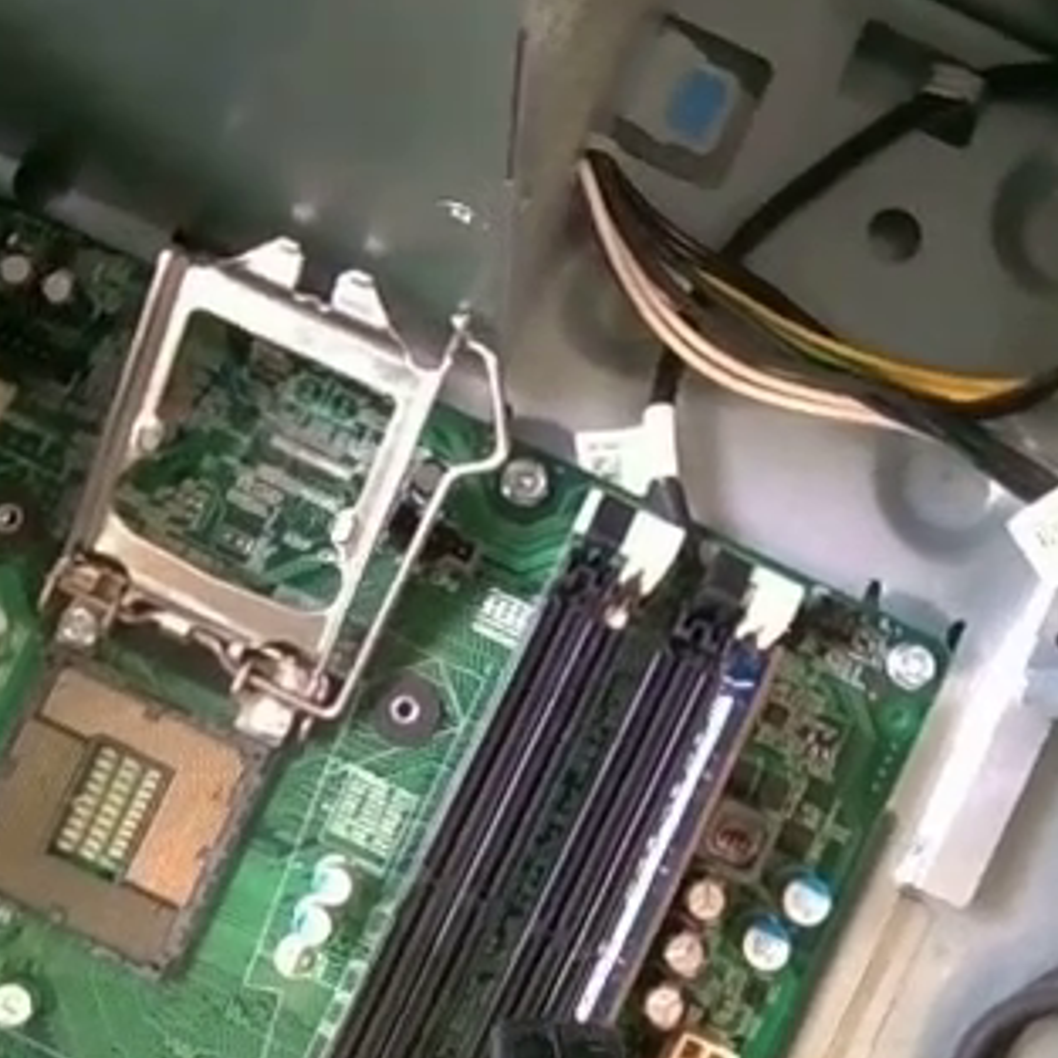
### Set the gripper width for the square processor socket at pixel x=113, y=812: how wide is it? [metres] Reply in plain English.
From the image, the width of the square processor socket at pixel x=113, y=812 is estimated at 0.039 m.

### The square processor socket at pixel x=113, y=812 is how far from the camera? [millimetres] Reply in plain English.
The z-distance from the camera to the square processor socket at pixel x=113, y=812 is 224 mm.

